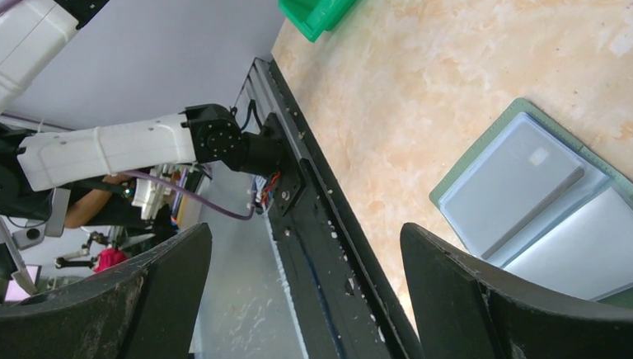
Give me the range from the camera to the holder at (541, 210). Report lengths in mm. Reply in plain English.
The range from the camera to the holder at (541, 210) is 223 mm.

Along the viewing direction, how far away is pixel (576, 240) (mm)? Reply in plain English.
Pixel (576, 240) sits 207 mm from the camera.

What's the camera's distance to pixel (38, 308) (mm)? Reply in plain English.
The depth at pixel (38, 308) is 63 mm.

